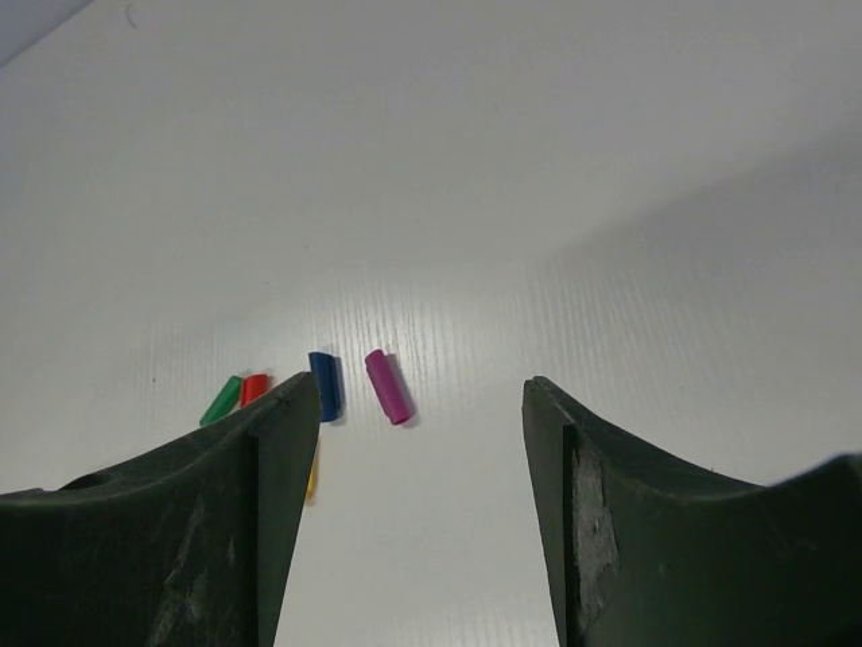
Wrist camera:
> For the purple cap @ (x=384, y=380), what's the left/right correction for the gripper (centimetres)? A rough figure will do. Write numbers in words.
Three centimetres to the left.
> Along the viewing direction, how far away is the purple cap @ (x=384, y=380) (centimetres)? A rough figure will do. Write numbers in words.
Twenty-nine centimetres.
